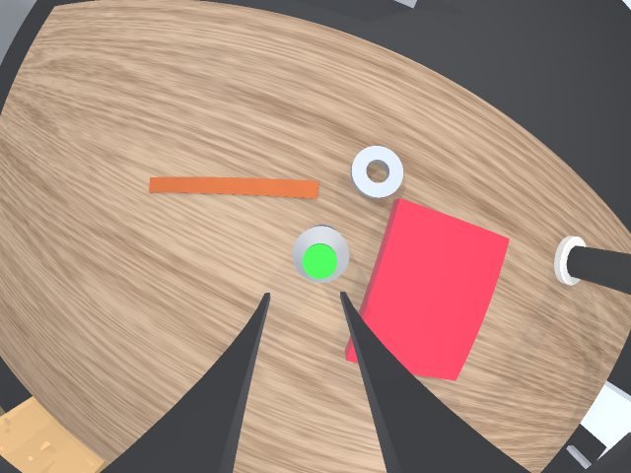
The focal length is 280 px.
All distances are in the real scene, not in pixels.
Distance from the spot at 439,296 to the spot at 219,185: 34.6 cm
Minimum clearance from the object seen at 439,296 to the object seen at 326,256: 4.9 cm
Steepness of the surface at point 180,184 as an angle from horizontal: 0°
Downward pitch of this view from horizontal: 86°
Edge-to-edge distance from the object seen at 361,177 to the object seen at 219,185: 4.5 cm
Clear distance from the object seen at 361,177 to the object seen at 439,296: 1.0 cm
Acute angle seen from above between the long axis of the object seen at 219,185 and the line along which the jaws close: 4°
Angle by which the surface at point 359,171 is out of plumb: 90°
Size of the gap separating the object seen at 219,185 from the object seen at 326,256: 3.6 cm
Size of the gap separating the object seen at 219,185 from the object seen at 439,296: 10.3 cm
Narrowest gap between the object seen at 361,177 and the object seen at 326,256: 6.1 cm
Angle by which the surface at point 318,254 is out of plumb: 90°
